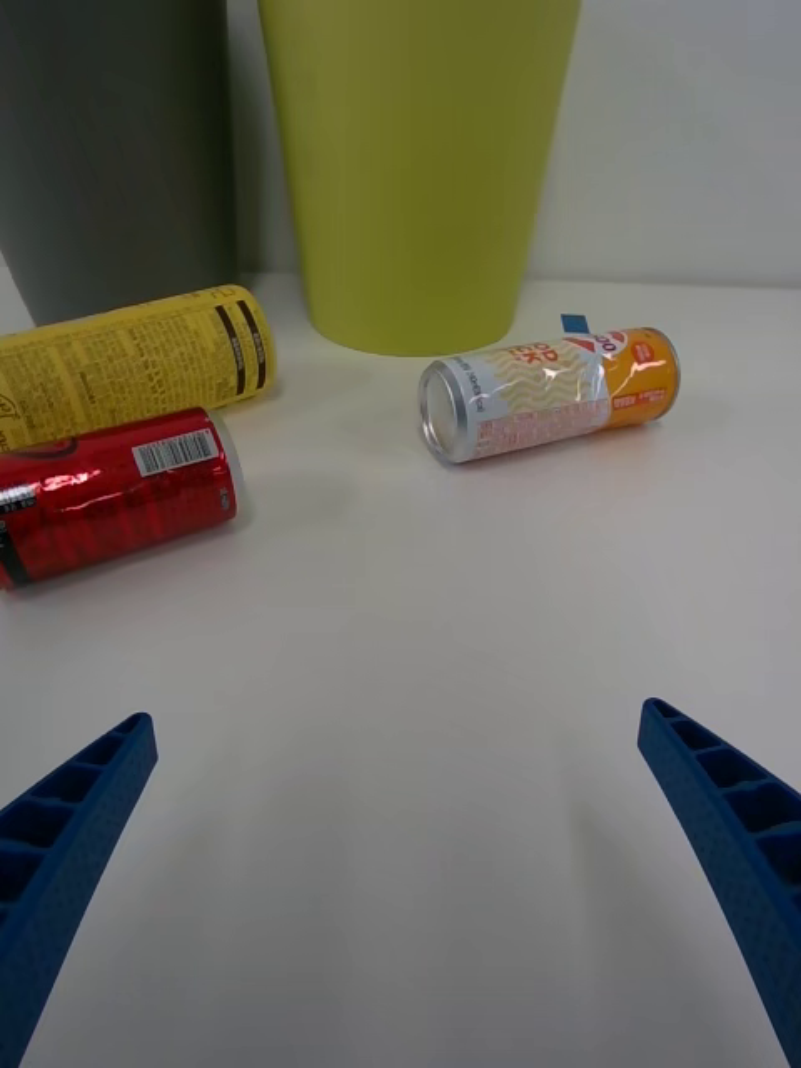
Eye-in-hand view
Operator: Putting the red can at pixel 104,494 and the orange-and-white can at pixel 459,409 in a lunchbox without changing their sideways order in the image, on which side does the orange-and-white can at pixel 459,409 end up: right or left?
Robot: Right
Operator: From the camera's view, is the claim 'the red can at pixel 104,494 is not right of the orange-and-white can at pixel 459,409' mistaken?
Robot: No
